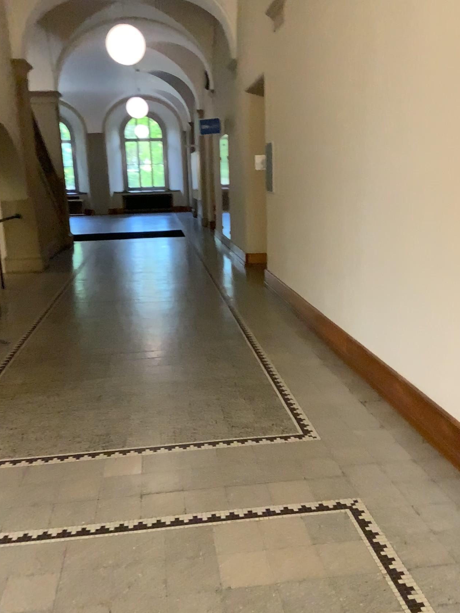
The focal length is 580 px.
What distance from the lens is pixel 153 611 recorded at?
2021 millimetres

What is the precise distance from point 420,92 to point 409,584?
2426mm

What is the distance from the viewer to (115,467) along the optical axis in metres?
3.02

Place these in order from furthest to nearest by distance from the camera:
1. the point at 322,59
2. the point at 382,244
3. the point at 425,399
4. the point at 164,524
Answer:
1. the point at 322,59
2. the point at 382,244
3. the point at 425,399
4. the point at 164,524

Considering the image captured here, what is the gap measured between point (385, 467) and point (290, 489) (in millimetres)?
522

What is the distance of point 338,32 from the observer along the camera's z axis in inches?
174

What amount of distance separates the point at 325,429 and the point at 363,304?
120 centimetres

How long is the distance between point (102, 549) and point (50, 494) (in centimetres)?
53

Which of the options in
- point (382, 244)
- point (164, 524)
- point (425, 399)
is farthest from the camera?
point (382, 244)

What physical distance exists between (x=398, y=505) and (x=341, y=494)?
10.1 inches

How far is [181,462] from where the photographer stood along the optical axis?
120 inches

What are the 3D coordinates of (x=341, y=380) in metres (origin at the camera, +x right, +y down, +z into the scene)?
(0.80, 0.53, 4.19)

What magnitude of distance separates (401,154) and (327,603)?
2.47 m

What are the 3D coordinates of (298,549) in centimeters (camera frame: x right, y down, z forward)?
(27, 97, 234)

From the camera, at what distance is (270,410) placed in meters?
3.70

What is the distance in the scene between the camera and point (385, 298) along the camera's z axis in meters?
3.83

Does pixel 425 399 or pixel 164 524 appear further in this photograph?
pixel 425 399

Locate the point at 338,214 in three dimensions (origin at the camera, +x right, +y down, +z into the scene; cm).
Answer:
(88, -74, 467)

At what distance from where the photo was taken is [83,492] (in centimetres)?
279

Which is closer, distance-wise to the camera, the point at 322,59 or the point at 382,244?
the point at 382,244

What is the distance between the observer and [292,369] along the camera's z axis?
443cm

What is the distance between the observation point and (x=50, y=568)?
226cm
